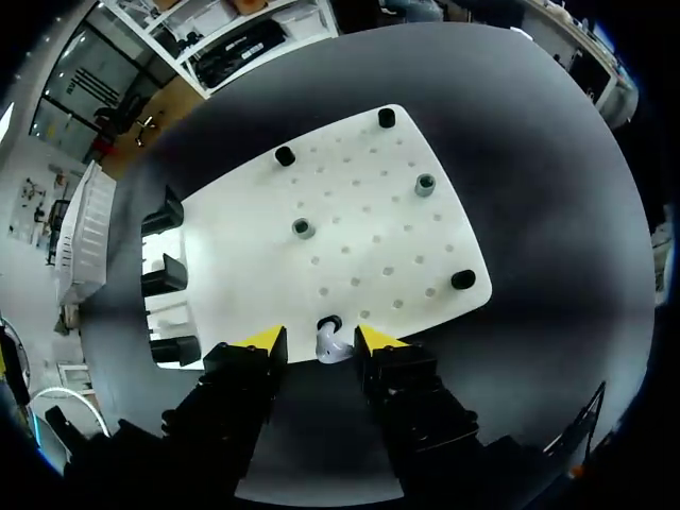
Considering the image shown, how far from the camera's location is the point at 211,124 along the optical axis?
8.46 inches

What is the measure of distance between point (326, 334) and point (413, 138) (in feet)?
0.457

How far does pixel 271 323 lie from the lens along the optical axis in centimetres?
14.0

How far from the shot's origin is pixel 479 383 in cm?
10.2

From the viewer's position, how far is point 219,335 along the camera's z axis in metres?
0.148

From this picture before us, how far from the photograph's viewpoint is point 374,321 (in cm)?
12.4

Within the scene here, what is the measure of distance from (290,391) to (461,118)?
24.8 cm

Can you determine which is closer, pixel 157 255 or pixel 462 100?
pixel 462 100

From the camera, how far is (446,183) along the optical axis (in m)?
0.128

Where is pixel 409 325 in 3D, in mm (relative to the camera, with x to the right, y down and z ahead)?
(47, 45, 119)

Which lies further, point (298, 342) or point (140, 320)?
point (140, 320)

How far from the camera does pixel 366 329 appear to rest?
0.099 m

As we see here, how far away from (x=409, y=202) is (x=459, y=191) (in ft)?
0.129

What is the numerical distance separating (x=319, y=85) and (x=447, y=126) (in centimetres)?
12.9

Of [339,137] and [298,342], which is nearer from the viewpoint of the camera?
[298,342]

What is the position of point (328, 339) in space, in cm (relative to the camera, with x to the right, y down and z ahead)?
(0.1, 4.2, 9.6)

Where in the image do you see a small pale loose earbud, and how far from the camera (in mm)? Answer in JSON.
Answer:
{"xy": [335, 349], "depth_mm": 95}

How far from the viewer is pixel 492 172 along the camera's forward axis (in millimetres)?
125
